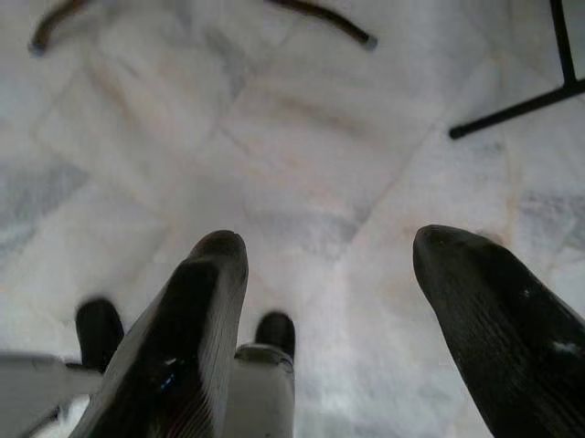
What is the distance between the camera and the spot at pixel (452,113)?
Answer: 715 mm
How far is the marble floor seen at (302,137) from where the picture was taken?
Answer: 687 mm
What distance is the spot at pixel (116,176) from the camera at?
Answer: 670 mm
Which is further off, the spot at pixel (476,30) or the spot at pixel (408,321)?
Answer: the spot at pixel (476,30)
